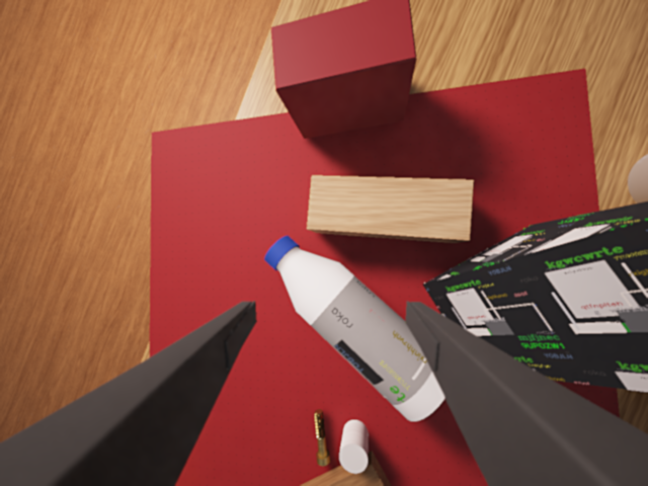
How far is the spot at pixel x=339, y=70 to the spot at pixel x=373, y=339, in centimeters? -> about 18.5 cm
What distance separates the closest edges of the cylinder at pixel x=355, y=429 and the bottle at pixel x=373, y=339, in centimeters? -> about 4.3 cm
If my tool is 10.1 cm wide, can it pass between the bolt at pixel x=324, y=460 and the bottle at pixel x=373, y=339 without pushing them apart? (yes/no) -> no
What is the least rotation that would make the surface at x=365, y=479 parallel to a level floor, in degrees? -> about 0 degrees
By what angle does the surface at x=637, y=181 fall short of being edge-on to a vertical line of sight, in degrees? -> about 11 degrees
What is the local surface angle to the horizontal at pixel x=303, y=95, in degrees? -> about 90 degrees
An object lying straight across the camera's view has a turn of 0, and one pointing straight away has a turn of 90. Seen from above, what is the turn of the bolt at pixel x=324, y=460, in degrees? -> about 84 degrees
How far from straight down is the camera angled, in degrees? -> about 11 degrees
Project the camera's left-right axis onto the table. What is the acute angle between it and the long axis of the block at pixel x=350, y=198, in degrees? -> about 5 degrees
